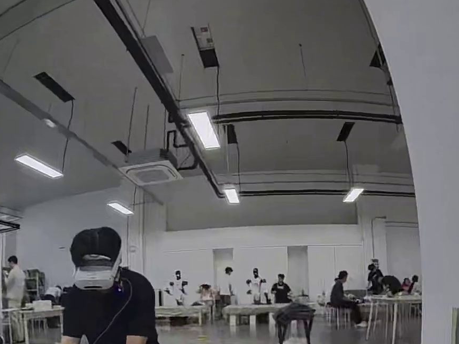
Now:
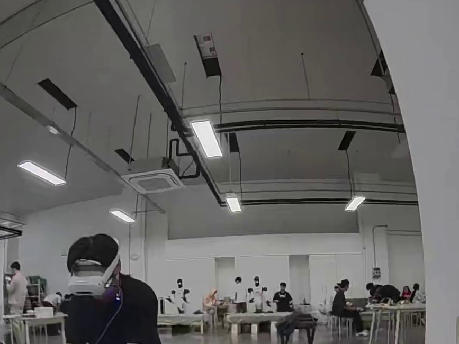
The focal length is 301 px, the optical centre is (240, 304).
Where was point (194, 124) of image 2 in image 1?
[191, 116]
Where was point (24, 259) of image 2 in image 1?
[21, 252]
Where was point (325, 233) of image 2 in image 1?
[324, 224]
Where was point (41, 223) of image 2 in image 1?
[38, 216]
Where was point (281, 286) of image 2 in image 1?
[280, 277]
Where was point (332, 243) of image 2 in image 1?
[331, 234]
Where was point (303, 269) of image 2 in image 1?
[301, 260]
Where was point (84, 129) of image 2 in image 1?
[81, 121]
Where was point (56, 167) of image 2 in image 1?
[54, 160]
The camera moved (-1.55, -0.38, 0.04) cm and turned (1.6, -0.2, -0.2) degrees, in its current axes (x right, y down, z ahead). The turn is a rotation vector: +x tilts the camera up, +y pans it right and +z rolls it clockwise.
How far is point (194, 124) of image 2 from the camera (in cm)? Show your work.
Match in image 1: (191, 116)
Lens distortion: too large to triangulate
Depth ≈ 381.3 cm
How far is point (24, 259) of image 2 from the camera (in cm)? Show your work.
Match in image 1: (21, 252)
Lens distortion: too large to triangulate
Depth ≈ 969.0 cm
